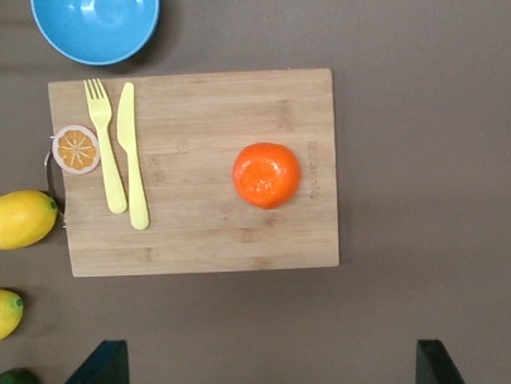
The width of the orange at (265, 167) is 0.072 m.
